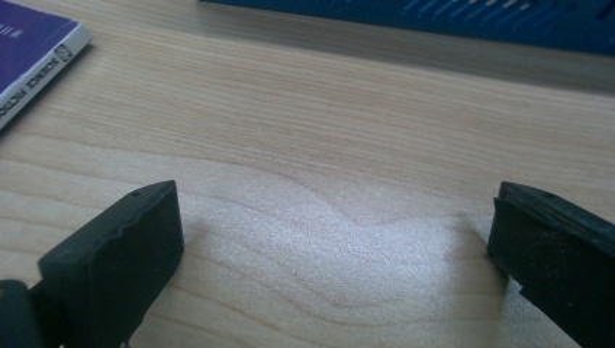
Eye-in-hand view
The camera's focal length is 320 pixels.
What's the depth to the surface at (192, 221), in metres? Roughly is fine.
0.10m.

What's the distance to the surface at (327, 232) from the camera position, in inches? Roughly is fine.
4in.

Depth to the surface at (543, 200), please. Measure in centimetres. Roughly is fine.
7cm.

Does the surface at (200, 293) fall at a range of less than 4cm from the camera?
No.

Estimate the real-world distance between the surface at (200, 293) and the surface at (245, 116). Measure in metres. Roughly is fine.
0.06m.

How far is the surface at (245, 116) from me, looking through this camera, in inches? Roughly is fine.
5in.

